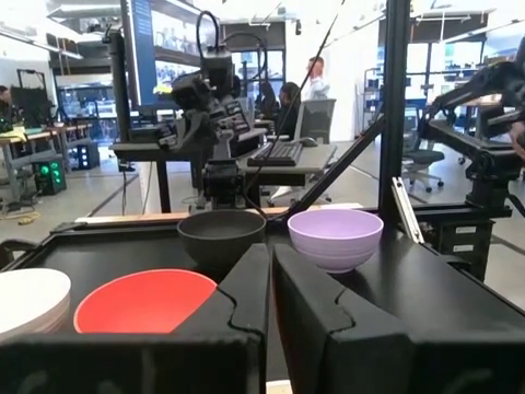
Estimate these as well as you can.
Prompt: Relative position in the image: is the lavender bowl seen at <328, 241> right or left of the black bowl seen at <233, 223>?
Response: Right

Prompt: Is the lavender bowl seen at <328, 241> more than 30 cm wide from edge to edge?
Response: No

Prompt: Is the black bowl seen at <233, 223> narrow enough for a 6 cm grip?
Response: No

